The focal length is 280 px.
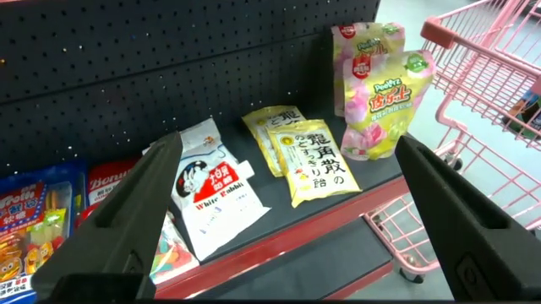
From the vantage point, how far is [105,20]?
16.01 inches

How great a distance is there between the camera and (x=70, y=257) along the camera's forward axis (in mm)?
69

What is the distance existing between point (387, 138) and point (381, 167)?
5.9 cm

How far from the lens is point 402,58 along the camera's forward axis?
1.578 feet

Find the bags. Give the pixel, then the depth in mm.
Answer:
(313, 160), 529 mm

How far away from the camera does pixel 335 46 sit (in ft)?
1.879

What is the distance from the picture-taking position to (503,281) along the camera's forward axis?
70mm

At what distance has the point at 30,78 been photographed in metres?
0.412

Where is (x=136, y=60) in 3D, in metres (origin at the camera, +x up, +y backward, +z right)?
(0.163, -0.462, -0.225)

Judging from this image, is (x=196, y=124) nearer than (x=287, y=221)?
No

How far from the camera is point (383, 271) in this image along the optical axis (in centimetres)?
84.6

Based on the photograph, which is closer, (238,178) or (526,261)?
(526,261)

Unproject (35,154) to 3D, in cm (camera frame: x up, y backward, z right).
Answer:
(0.6, -48.5, -41.5)

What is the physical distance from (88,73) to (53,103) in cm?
7.6

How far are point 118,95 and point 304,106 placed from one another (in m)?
0.395

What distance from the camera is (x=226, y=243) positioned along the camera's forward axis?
17.35 inches

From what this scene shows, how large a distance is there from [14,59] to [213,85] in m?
0.298
